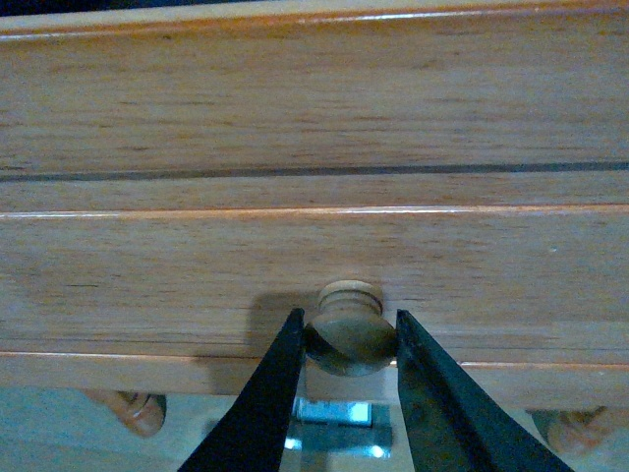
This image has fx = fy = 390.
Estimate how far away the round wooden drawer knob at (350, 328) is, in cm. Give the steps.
Actual span ≈ 2.4 cm
Opposite edges: (350, 280), (350, 376)
Apparent span = 376 - 280 = 96 px
Distance from the camera = focal length · actual span / apparent span = 390 · 2.4 / 96 = 9.8 cm
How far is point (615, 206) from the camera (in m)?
0.080
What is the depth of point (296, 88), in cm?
6.6
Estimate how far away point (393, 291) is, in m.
0.105
